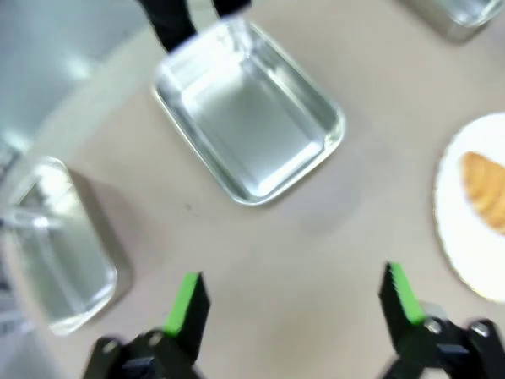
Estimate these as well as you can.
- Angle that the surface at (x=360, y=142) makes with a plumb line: 90 degrees
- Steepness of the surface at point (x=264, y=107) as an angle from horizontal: 1 degree
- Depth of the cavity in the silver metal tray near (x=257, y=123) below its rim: 5 cm
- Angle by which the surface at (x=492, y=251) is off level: 4 degrees
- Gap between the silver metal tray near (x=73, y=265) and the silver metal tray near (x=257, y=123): 13 cm
